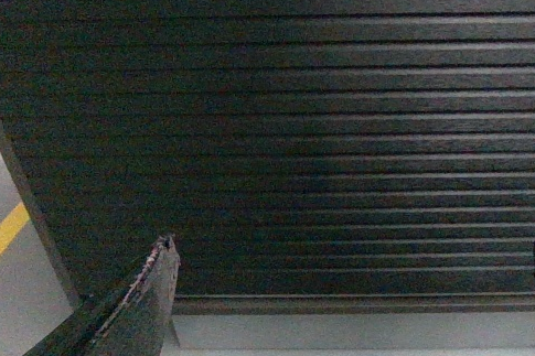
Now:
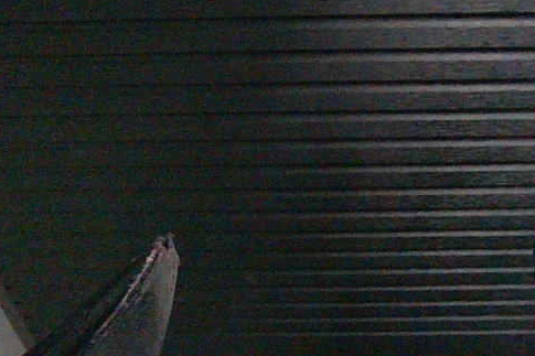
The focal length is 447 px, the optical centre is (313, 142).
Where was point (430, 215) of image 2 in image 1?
[411, 162]
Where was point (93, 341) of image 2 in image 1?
on the gripper
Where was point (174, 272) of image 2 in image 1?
on the gripper
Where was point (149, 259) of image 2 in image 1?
on the gripper
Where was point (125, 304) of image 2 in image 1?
on the gripper
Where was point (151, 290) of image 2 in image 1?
on the gripper
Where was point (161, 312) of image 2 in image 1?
on the gripper
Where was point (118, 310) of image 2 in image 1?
on the gripper
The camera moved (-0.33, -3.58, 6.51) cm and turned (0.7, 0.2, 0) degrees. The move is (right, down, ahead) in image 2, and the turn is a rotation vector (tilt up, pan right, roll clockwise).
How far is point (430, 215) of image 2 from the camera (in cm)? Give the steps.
Same point in image 1: (411, 162)
Lens distortion: small
Without the rotation = (411, 162) rotated by (-0.7, -0.2, 0) degrees = (409, 167)
Parallax in y = 167 - 215 = -48 px
Pixels from centre = 167 - 142 = 25 px
Depth = (focal length * move down - pixels from centre * move ahead) / parallax = (447 * (-3.58) - 25 * 6.51) / (-48) = (-1600.26 - 162.75) / (-48) = -1763.01 / (-48) = 36.7 cm
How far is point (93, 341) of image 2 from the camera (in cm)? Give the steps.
Same point in image 1: it moves with the camera, so can't triangulate
Estimated depth ≈ 7.0 cm
